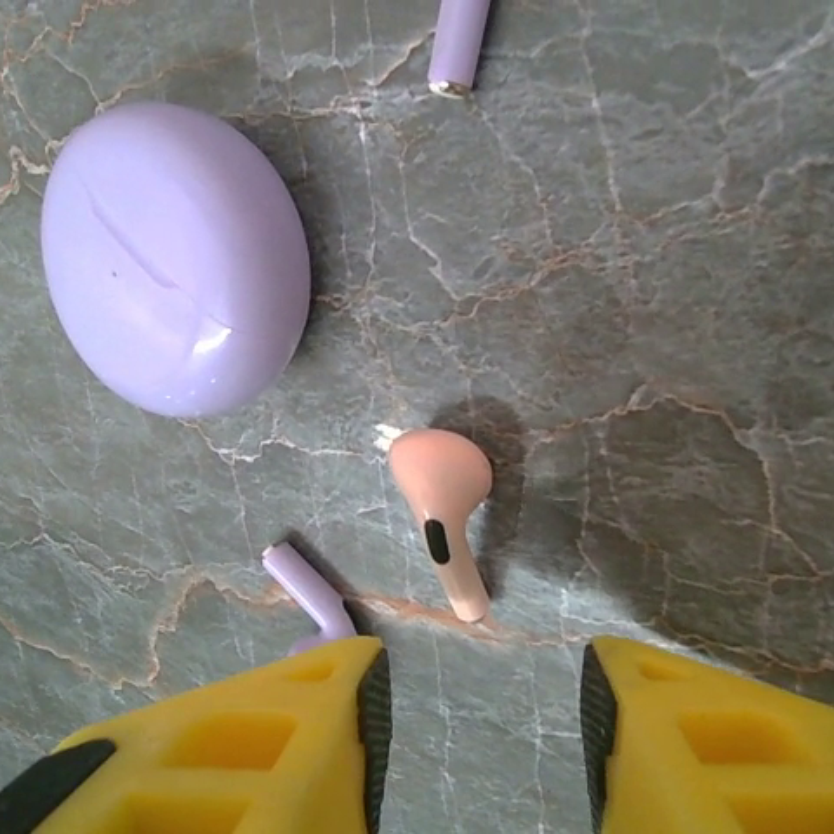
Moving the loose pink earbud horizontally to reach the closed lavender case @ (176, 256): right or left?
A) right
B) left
B)
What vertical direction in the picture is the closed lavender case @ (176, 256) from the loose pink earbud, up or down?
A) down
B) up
B)
